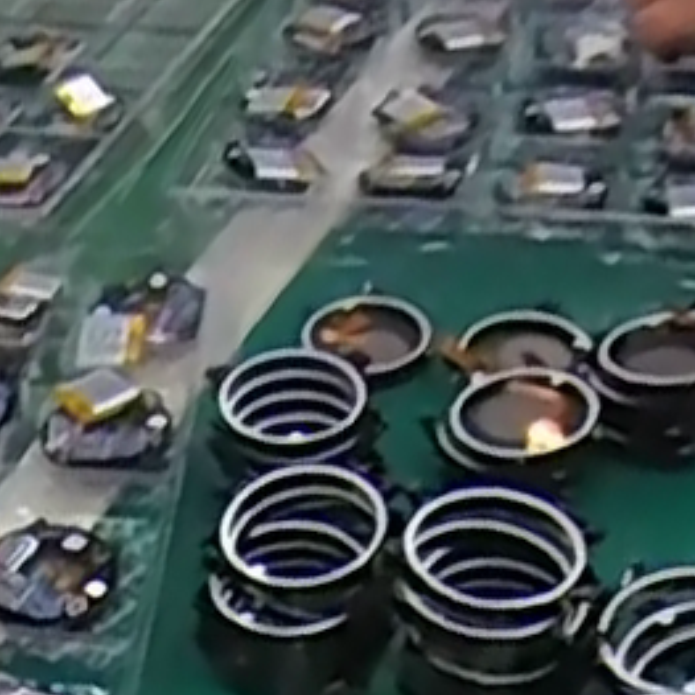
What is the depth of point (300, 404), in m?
0.486
